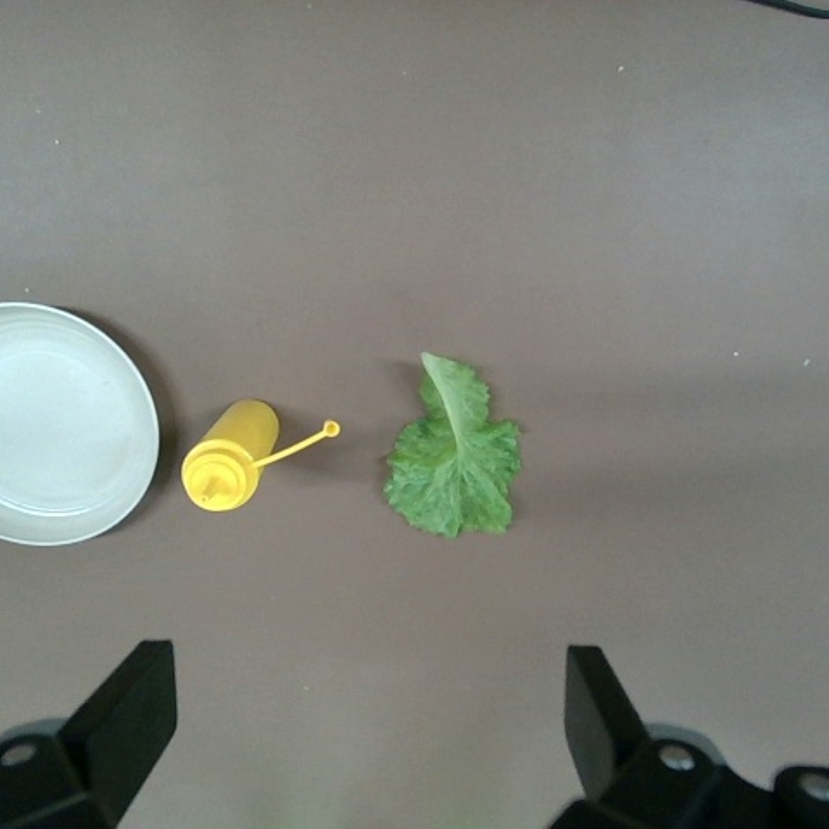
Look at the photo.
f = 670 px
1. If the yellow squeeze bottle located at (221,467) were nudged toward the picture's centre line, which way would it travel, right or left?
right
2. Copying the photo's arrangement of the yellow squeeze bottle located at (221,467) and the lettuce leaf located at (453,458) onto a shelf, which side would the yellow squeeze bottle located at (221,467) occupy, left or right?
left
